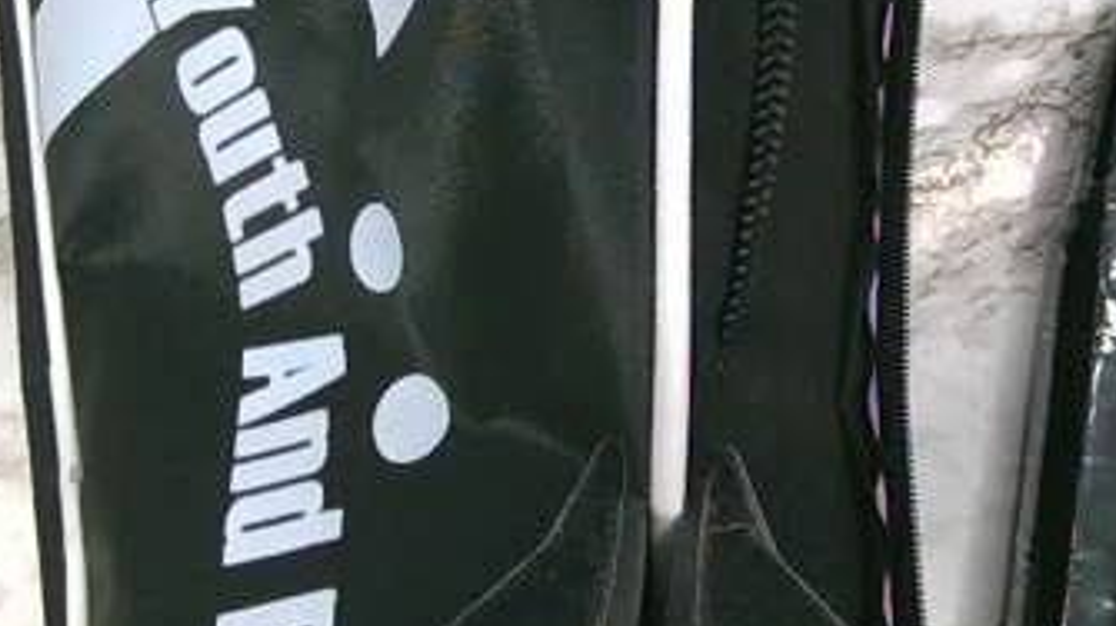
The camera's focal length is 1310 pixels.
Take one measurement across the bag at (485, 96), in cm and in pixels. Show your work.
Actual size: about 18.0 cm
Edge pixels: (4, 96), (911, 96)
Size in pixels = 911 - 4 = 907 px
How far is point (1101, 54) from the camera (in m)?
0.296
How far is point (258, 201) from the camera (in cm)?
20.4
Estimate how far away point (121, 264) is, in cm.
22.5
